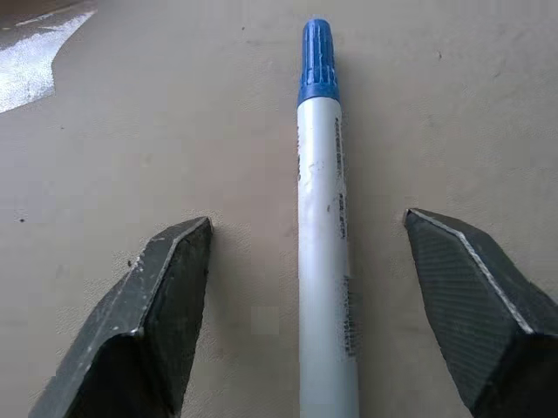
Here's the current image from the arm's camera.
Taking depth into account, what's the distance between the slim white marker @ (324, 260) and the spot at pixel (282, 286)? 0.7 in
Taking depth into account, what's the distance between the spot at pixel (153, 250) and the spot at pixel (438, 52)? 4.8 in
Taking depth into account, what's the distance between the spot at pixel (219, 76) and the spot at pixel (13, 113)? 3.2 in
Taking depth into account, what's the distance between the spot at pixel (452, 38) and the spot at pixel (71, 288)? 6.2 in
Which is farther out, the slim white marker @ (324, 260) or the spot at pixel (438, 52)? the spot at pixel (438, 52)
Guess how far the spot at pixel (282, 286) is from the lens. 3.9 in
